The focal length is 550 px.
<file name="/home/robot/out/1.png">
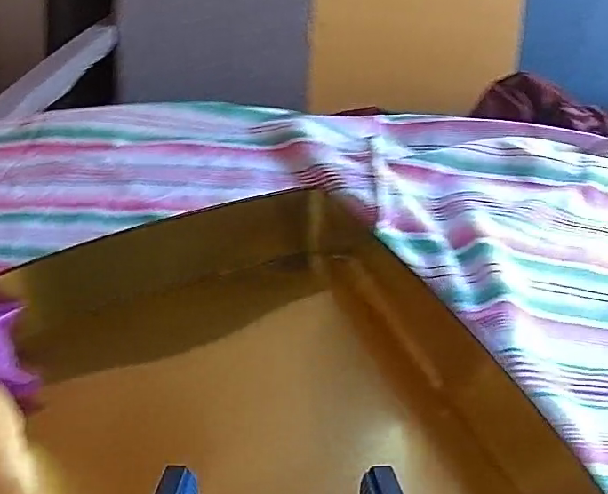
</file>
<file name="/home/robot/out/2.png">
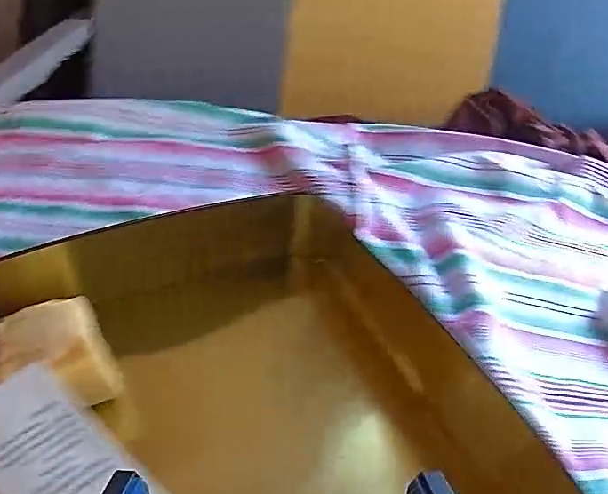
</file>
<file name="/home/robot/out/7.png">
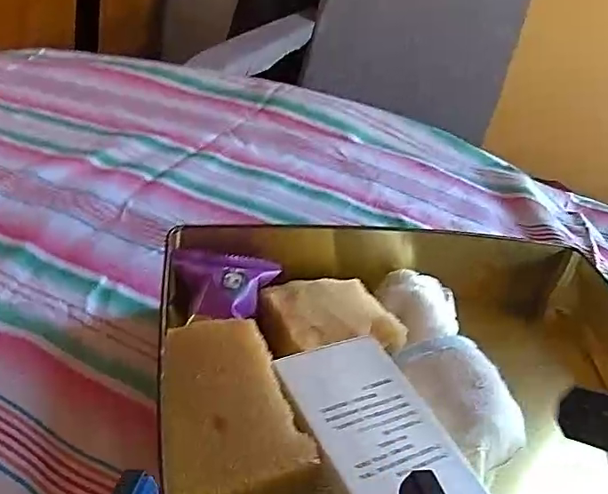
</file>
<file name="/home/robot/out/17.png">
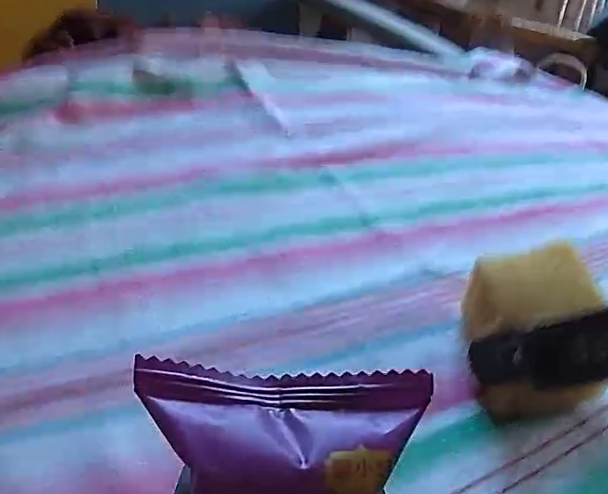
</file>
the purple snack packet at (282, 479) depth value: 83 mm
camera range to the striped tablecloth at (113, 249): 244 mm
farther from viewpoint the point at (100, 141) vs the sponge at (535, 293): The point at (100, 141)
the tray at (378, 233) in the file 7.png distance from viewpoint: 313 mm
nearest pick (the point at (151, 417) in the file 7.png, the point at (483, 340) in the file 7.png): The point at (151, 417) in the file 7.png
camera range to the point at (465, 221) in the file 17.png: 317 mm
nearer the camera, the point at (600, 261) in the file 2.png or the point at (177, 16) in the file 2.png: The point at (600, 261) in the file 2.png
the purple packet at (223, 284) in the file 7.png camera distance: 268 mm
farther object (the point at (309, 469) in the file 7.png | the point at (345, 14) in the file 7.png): The point at (345, 14) in the file 7.png
